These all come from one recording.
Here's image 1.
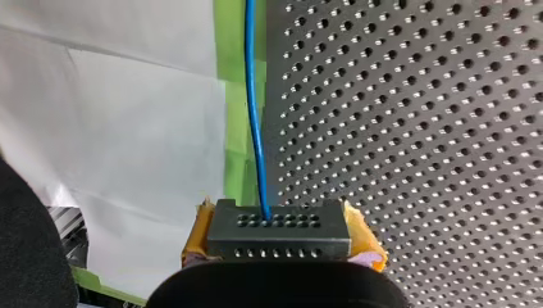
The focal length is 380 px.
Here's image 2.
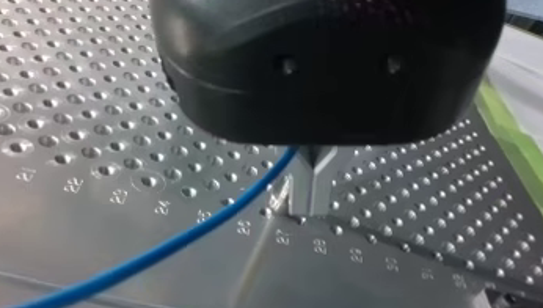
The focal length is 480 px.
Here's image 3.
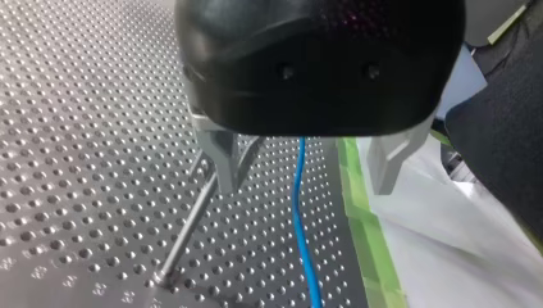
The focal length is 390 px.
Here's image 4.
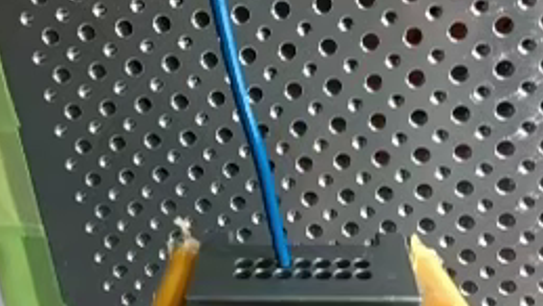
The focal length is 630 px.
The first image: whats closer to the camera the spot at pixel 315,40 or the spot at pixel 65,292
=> the spot at pixel 315,40
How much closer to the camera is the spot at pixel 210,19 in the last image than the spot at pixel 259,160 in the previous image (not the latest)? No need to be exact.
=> 17 centimetres
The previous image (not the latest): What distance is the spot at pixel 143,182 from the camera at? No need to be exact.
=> 37 centimetres
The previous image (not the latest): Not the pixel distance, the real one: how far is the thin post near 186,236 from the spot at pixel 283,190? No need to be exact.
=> 20 centimetres
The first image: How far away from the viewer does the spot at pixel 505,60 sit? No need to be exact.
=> 30 centimetres
